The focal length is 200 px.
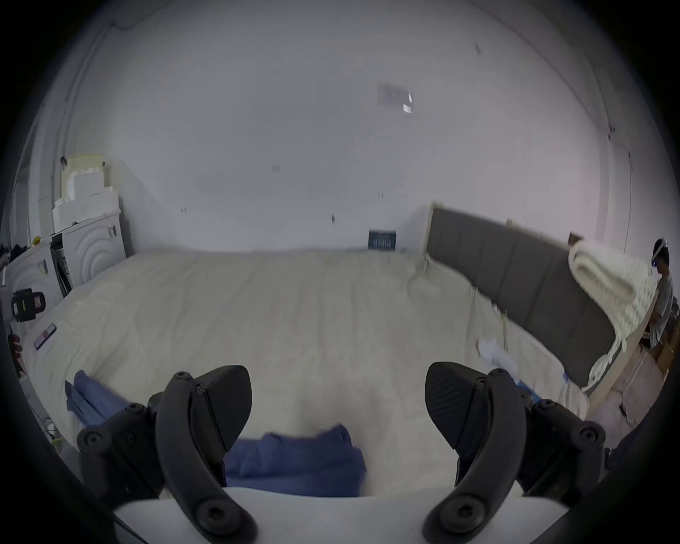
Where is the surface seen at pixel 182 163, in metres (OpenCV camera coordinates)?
(-0.978, -0.677, 0.877)

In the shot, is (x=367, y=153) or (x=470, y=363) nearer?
(x=470, y=363)

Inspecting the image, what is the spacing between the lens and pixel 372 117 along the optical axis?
0.913 metres

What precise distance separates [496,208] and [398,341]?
1.429 meters

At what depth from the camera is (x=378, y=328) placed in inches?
20.50

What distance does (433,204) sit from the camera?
3.590 feet

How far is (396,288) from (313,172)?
769 millimetres

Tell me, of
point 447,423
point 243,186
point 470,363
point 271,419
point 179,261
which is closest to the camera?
point 447,423

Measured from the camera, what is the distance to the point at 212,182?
0.963 meters

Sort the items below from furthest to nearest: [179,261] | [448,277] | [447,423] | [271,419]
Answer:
[179,261], [448,277], [271,419], [447,423]

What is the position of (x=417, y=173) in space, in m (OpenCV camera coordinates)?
(0.463, -0.597, 1.067)

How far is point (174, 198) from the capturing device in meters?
0.955

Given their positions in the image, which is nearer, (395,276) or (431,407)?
(431,407)

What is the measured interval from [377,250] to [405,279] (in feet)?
1.323

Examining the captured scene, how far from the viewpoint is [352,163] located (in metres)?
1.022

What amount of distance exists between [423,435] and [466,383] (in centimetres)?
31.6

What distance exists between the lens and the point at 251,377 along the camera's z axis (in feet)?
1.149

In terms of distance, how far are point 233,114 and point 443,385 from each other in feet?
4.532

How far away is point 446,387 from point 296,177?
115.0 cm

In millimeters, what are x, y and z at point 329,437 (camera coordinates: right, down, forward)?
(-15, 237, 227)

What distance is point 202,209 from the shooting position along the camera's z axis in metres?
1.014

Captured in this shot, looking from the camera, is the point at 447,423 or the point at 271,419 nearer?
the point at 447,423

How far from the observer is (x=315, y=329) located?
0.509 meters
